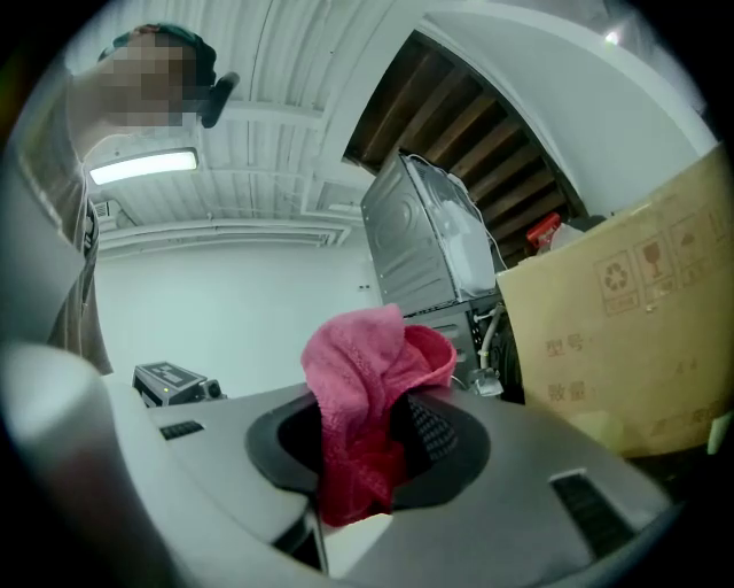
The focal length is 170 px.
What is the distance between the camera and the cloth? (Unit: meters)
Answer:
About 0.080 m from the camera.
